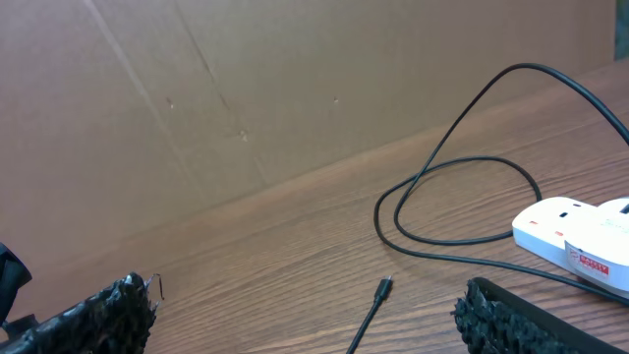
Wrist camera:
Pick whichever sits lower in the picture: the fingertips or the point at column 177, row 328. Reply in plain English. The point at column 177, row 328 is lower in the picture.
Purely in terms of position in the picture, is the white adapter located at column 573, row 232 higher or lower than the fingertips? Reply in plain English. In the picture, the white adapter located at column 573, row 232 appears higher than the fingertips.
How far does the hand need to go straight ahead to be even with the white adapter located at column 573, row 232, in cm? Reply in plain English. For the fingertips to be even with the white adapter located at column 573, row 232, the arm must advance 13.7 centimeters.
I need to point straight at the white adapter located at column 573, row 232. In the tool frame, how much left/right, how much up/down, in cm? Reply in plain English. The alignment correction needed for the white adapter located at column 573, row 232 in the tool frame is 20.5 centimeters right and 7.3 centimeters down.
